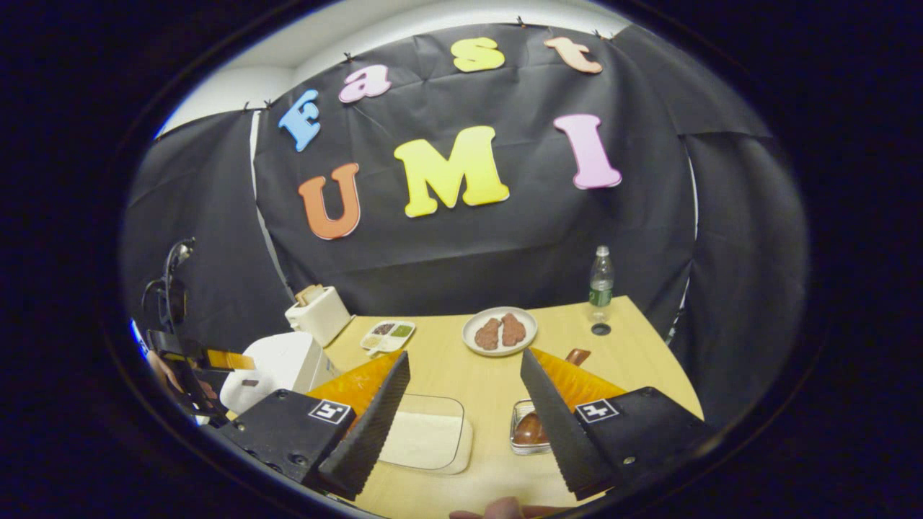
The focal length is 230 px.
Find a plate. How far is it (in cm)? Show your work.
Pixel: (495, 312)
Endpoints: (462, 331), (536, 331)
Size in the image = 536 - 462 = 74 px
Real size ≈ 19.6 cm
Distance = focal length * real size / size in the image = 230 * 19.6 / 74 = 60.9 cm
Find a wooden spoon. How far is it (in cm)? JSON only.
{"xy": [530, 435], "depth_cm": 21.7}
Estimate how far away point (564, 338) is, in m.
0.504
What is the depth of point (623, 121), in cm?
51.0
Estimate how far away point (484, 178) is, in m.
0.700
